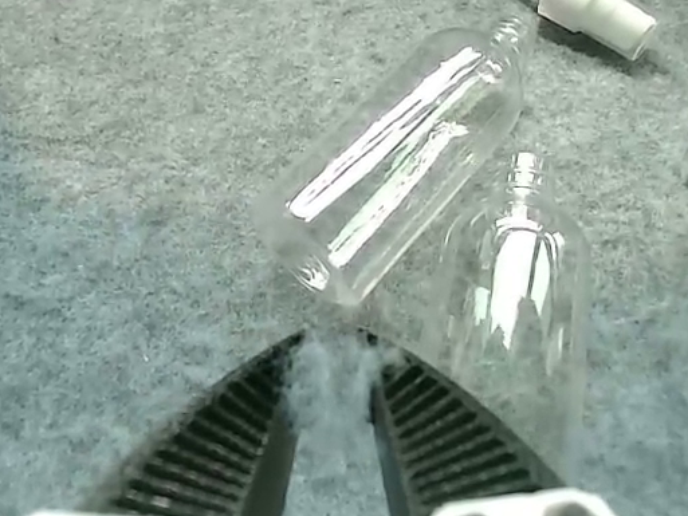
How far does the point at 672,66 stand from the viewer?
0.742 ft

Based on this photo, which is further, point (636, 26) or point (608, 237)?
point (636, 26)

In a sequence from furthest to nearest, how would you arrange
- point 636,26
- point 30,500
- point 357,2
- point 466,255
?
point 357,2, point 636,26, point 466,255, point 30,500

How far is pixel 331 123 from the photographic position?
220mm

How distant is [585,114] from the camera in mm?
218

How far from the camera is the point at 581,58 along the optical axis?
0.753 ft

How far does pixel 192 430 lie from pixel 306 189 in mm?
79

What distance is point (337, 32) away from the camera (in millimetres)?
240

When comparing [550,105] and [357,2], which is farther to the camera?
[357,2]

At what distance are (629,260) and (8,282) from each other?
199 millimetres

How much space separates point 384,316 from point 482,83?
0.257 feet

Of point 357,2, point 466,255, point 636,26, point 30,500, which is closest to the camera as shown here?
point 30,500

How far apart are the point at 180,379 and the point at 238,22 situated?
0.480 ft

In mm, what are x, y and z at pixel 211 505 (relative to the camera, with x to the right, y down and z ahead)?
(-18, 34, 85)

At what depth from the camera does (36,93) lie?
0.23 meters

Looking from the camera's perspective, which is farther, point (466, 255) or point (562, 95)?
point (562, 95)

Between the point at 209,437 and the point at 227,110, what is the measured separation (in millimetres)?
152

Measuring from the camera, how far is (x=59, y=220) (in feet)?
0.68

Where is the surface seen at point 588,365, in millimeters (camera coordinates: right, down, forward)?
(72, 31, 178)

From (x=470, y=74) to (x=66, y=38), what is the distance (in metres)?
0.16

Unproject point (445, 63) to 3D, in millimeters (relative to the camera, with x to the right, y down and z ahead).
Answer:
(31, -59, 181)

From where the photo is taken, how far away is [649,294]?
0.612 ft

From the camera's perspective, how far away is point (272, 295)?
191 mm
